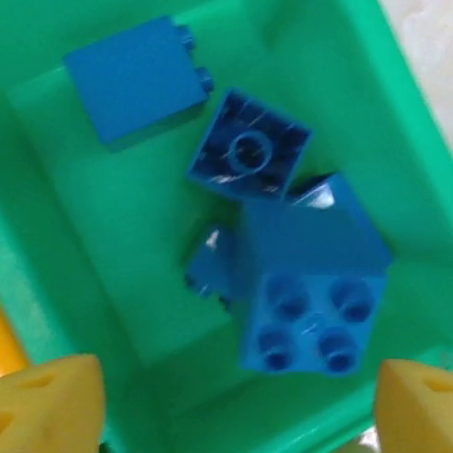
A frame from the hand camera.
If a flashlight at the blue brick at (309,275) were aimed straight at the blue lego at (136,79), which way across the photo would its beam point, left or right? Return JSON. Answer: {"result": "left"}
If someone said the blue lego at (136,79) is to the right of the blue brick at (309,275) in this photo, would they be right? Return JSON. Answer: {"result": "no"}
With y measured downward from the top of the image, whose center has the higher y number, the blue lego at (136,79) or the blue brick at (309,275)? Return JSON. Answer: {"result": "the blue brick"}
